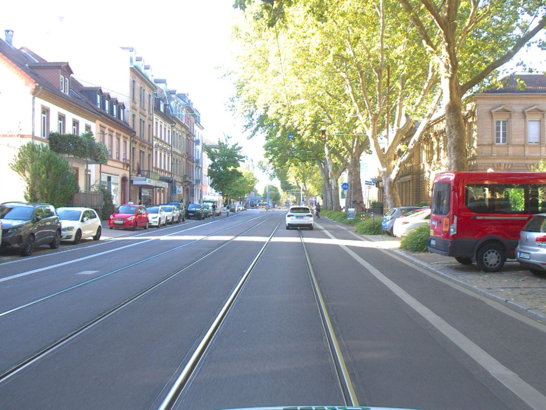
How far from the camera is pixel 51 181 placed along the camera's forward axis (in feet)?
109

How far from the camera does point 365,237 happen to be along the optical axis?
28119 millimetres

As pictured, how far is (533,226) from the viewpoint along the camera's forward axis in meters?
12.6

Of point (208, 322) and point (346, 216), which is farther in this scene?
point (346, 216)

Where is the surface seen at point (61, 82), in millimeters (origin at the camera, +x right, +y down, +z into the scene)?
(-14871, -8228, 39578)

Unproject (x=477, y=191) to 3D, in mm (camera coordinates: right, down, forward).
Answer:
(5178, -330, 13762)

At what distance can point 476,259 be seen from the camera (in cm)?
1378

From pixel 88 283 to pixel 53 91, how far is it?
29.2 m

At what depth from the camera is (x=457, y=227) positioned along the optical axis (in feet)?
45.3

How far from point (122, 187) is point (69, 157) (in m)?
18.2

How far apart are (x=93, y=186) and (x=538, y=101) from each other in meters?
37.0

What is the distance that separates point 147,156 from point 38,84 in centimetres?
2984

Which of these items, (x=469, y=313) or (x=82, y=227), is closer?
(x=469, y=313)

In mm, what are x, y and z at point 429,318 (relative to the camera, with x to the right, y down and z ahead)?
(2221, 1530, 7743)

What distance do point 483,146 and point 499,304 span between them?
3963 centimetres

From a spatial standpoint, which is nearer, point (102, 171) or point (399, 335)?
point (399, 335)

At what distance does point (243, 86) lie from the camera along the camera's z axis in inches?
2047

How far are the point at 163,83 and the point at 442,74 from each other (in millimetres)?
63754

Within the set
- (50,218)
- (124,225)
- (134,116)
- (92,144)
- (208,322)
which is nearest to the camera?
(208,322)

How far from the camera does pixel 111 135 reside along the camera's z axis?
49.9 m

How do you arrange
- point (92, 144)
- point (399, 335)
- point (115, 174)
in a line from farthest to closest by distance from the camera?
point (115, 174)
point (92, 144)
point (399, 335)

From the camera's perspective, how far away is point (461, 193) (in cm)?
1379

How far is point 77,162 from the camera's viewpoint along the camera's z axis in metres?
40.3
